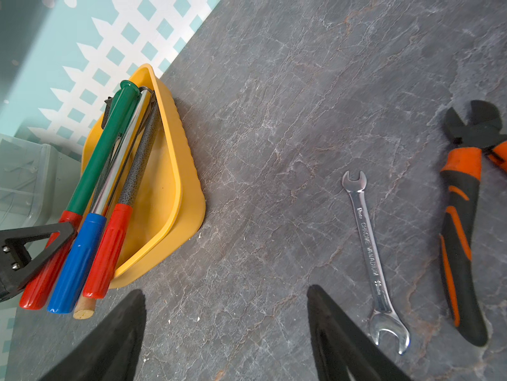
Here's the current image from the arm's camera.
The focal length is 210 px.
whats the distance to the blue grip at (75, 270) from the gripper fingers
The separation between the fingertips and the blue grip at (75, 270) measures 0.247m.
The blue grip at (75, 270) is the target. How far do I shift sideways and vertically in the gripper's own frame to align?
The in-plane displacement from the gripper axis to the blue grip at (75, 270) amounts to 0.181m left and 0.114m down.
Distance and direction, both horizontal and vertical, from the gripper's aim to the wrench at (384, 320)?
You point straight at the wrench at (384, 320) after moving 0.124m right and 0.074m down.
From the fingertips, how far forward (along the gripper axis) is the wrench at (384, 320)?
The forward distance from the fingertips along the gripper's pointing direction to the wrench at (384, 320) is 0.042m.
